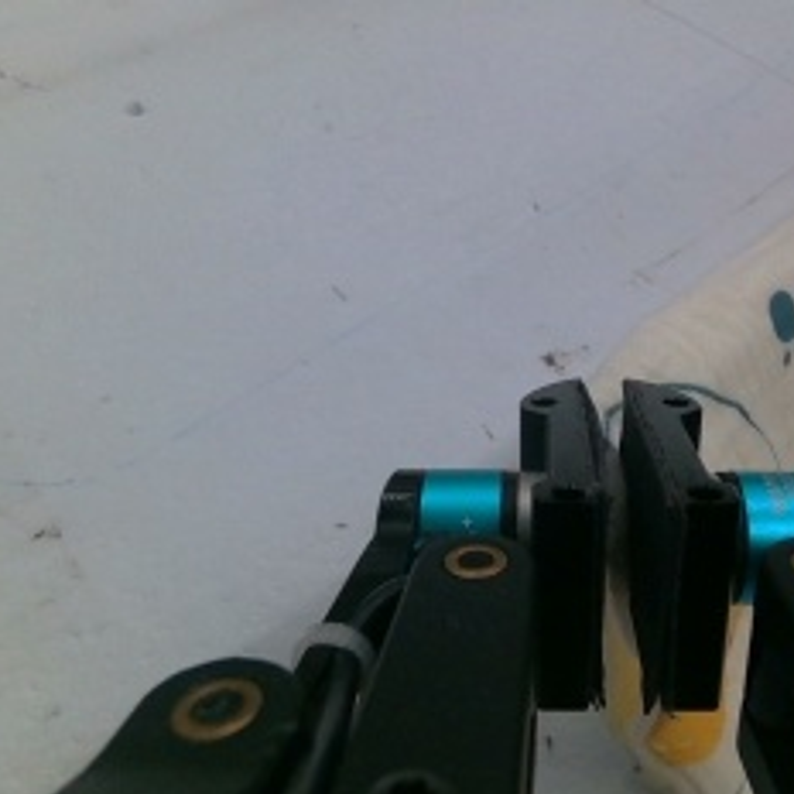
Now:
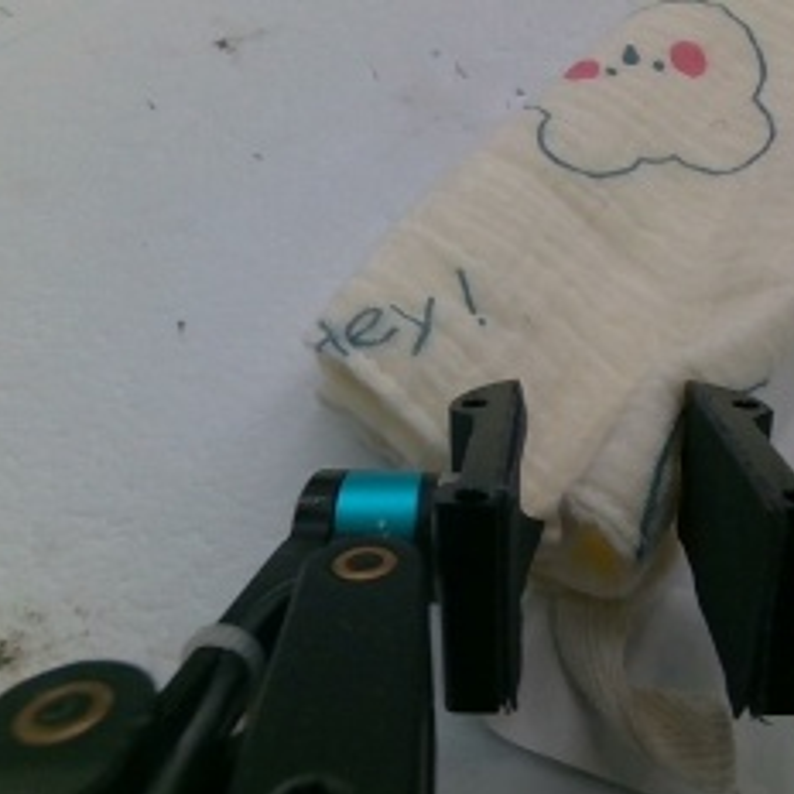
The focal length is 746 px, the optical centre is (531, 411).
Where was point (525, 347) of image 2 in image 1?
out of view
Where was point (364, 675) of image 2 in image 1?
on the gripper
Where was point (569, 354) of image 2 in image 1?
out of view
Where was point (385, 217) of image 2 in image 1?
hidden
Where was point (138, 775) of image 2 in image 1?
on the gripper
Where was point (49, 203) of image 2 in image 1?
hidden
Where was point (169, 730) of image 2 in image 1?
on the gripper
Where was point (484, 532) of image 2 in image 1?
on the gripper
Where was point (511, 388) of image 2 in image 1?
on the gripper
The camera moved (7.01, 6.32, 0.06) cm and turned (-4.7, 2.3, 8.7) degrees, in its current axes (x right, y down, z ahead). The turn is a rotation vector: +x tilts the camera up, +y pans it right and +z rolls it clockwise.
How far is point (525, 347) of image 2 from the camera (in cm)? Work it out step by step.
Same point in image 1: out of view, so can't triangulate
Depth by eye: about 10.9 cm
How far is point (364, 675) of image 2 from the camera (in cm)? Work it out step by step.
Same point in image 1: it moves with the camera, so can't triangulate
Depth by eye: about 5.5 cm
